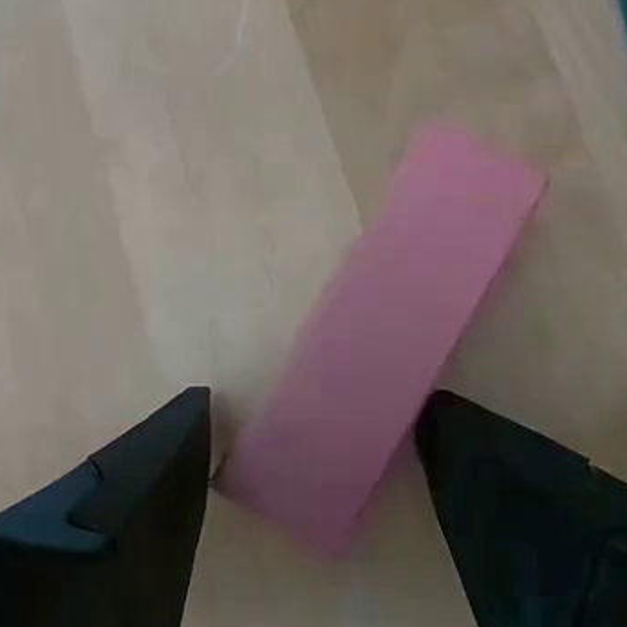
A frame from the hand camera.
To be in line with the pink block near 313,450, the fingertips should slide 0.3 cm to the left.
